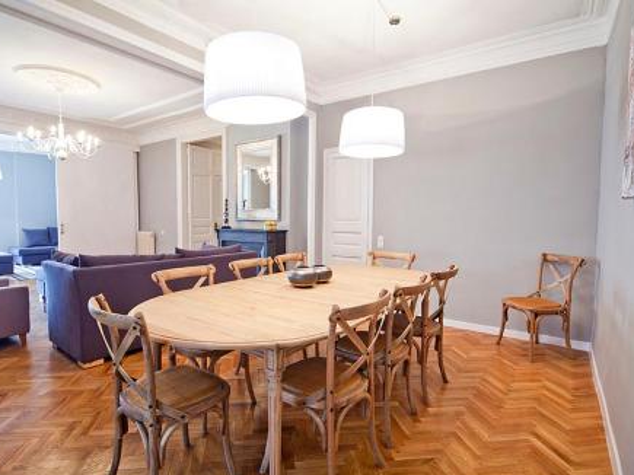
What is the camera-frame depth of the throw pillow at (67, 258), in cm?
308.8
